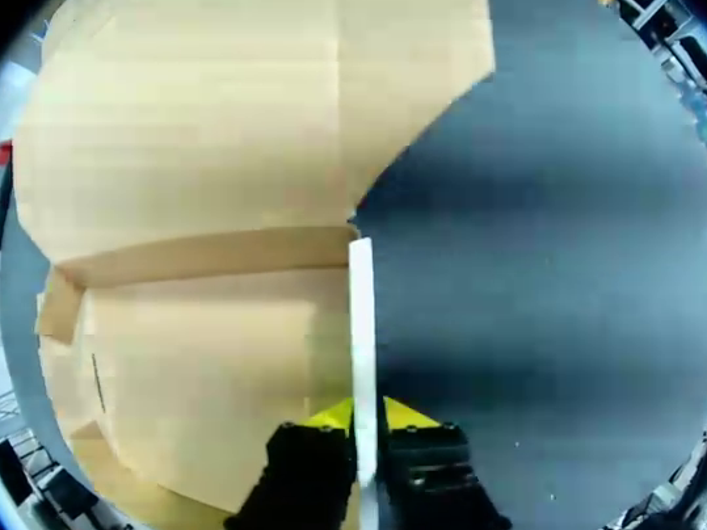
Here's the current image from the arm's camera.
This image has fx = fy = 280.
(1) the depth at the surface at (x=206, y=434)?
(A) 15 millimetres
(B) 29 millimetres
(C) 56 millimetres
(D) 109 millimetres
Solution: D
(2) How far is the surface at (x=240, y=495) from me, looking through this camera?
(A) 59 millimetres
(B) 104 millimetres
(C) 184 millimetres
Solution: B
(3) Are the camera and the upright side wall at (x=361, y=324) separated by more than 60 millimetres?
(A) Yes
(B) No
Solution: A
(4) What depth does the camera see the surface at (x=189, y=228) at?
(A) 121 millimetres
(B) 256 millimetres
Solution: A
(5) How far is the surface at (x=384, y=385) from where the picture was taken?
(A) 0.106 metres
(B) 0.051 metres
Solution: A
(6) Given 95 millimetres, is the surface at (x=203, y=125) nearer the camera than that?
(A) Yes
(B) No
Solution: B
